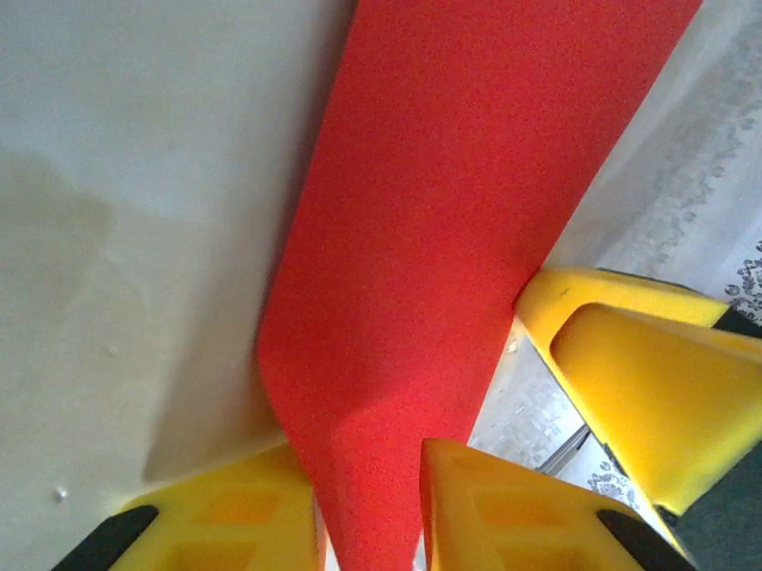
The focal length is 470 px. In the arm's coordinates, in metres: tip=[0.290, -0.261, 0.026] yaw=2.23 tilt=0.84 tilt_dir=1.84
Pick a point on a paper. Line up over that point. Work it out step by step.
Paper: at (453, 238)
Going straight down, the gripper lands at: (357, 442)
Gap right in the picture: about 0.029 m
Gap up in the picture: about 0.034 m
Picture right, in the arm's axes = (cos(yaw), sin(yaw)) = (cos(2.23), sin(2.23)) = (-0.612, 0.790)
Picture up, in the arm's axes = (-sin(yaw), cos(yaw)) = (-0.790, -0.612)
Move = gap right * picture right + gap up * picture up = 0.029 * (-0.612, 0.790) + 0.034 * (-0.790, -0.612) = (-0.045, 0.002) m
Goal = tip + move = (0.290, -0.261) + (-0.045, 0.002) = (0.245, -0.259) m
Length of the move = sqrt((-0.045)^2 + 0.002^2) = 0.045 m
Already lined up (within 0.02 m)? 0.045 >= 0.02, so no
